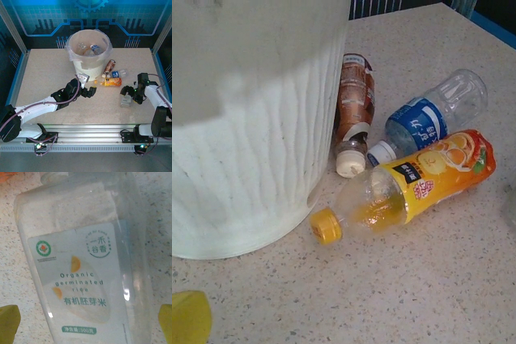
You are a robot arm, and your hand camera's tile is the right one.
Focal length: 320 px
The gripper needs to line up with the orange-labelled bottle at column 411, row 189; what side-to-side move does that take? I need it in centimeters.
Something like 4.3 cm to the right.
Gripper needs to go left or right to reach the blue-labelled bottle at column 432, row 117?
Looks like right.
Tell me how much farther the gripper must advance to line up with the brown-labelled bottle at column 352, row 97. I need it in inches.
That'd be 12.3 in.
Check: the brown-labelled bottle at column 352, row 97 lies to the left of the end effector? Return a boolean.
True
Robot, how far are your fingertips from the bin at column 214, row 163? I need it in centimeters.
I estimate 13.6 cm.
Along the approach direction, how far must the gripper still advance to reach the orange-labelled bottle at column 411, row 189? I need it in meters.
About 0.191 m along the axis.
